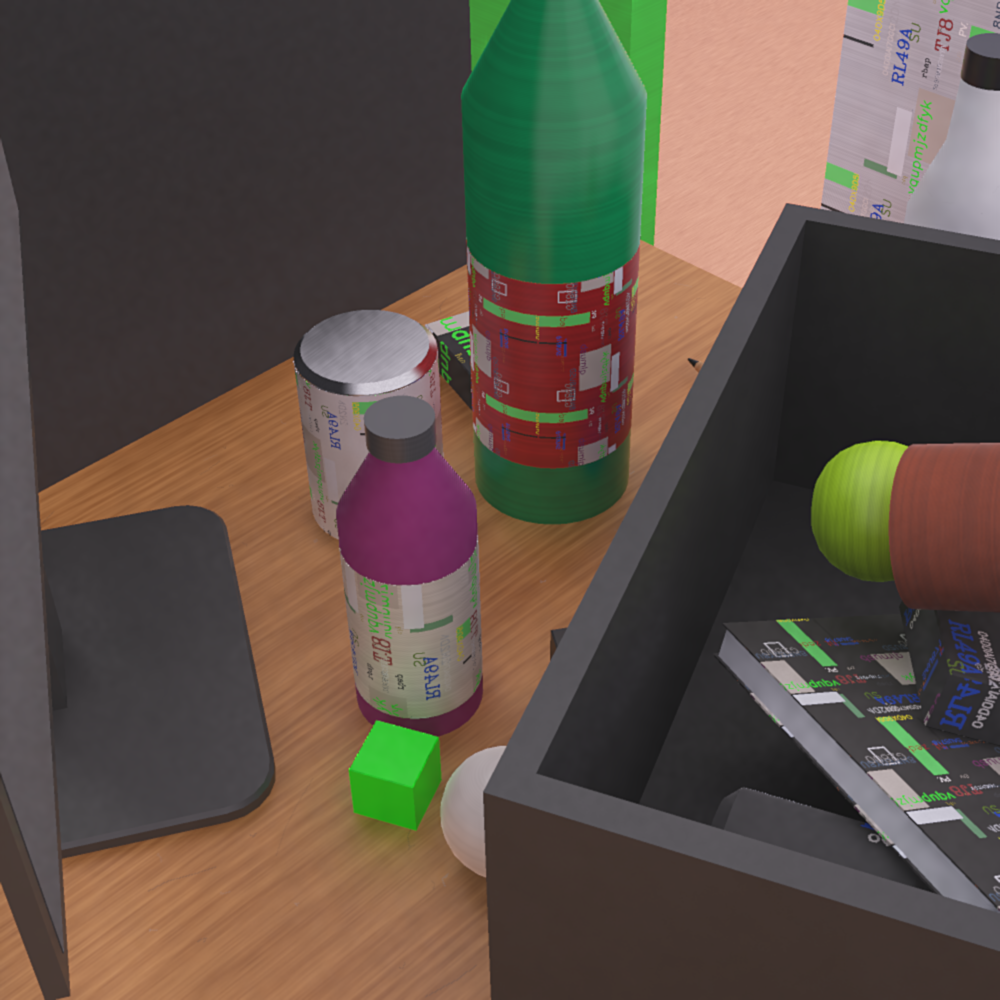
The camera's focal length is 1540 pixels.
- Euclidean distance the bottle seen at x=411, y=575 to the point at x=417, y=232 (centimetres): 56.6
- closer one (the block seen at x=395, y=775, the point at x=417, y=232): block seen at x=395, y=775
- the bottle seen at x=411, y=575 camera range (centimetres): 66.3
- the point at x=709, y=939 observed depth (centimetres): 49.5
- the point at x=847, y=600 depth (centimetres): 79.4
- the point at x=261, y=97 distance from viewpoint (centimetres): 100.8
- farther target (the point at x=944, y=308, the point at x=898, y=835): point at x=944, y=308
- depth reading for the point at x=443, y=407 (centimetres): 93.1
